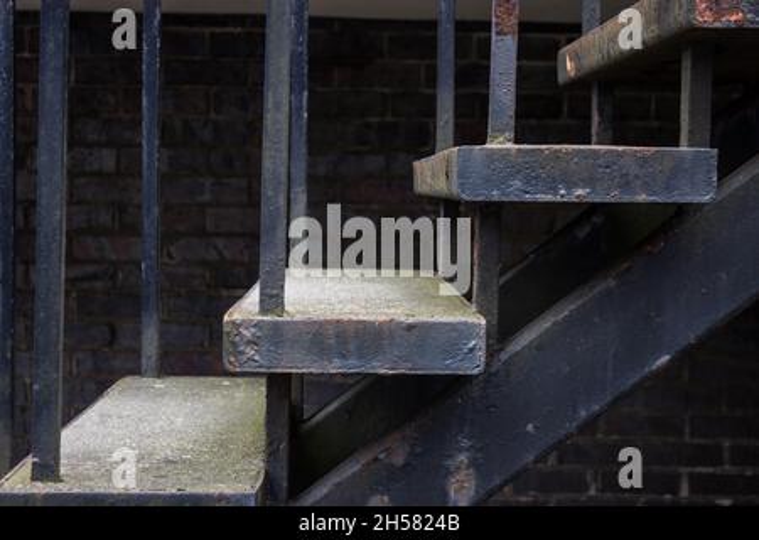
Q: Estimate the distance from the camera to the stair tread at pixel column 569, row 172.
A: About 1.76 m.
